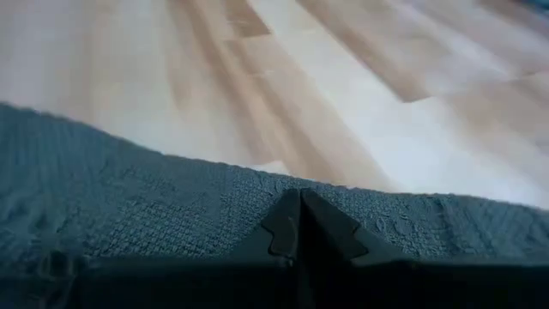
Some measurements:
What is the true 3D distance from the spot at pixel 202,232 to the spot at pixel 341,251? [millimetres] 52mm
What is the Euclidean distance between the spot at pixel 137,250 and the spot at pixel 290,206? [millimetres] 53mm
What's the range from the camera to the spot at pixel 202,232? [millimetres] 95mm
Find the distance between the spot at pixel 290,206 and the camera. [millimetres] 88mm
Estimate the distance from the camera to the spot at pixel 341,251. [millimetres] 62mm
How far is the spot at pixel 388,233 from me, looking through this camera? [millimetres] 109mm
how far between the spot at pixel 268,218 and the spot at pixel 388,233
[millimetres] 57mm
